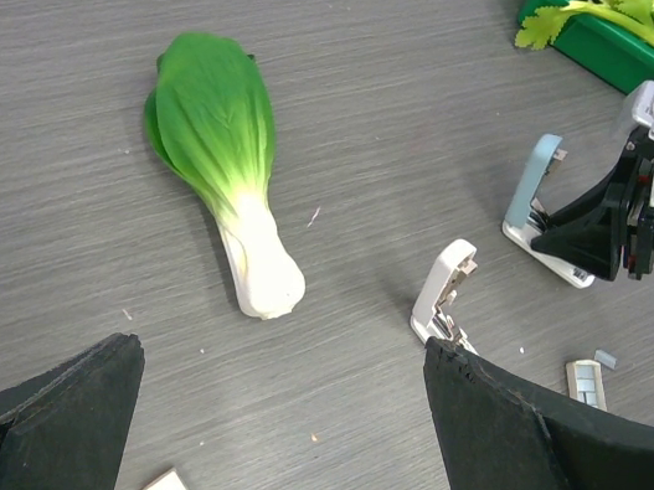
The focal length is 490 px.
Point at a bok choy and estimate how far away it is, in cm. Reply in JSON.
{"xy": [210, 122], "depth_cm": 38.0}
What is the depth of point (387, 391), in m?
0.431
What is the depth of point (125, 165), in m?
0.423
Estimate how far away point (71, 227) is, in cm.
40.0
